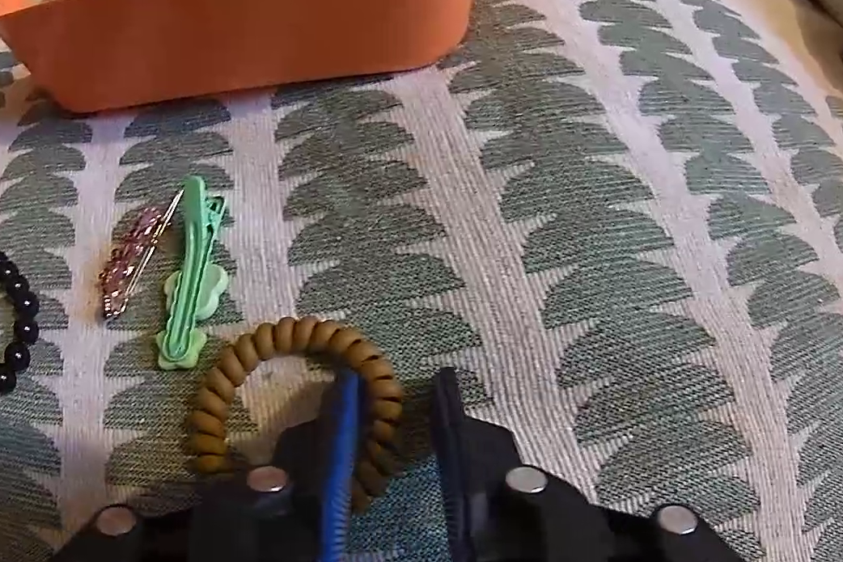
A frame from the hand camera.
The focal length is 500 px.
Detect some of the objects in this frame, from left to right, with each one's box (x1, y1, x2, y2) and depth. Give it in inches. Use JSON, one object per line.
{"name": "pink beaded hair pin", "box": [100, 189, 182, 319], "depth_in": 5.5}
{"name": "green hair clip", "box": [156, 175, 229, 370], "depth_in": 5.3}
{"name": "brown spiral hair tie", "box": [188, 317, 403, 510], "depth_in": 4.5}

